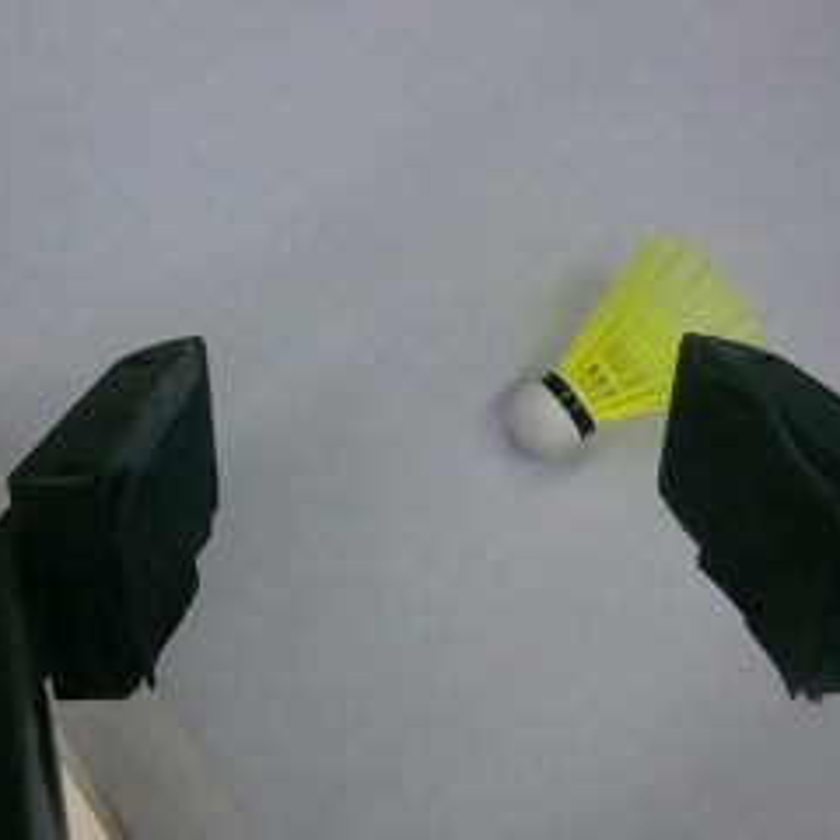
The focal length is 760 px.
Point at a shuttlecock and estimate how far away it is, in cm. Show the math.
Location: (628, 351)
Endpoints: (509, 426), (725, 277)
Apparent size = √((725 − 509)² + (426 − 277)²) = 262 px
Physical size ≈ 8.5 cm
Distance = focal length × physical size / apparent size = 760 × 8.5 / 262 = 24.7 cm
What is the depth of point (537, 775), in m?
0.246
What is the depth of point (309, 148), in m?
0.306
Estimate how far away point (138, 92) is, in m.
0.302
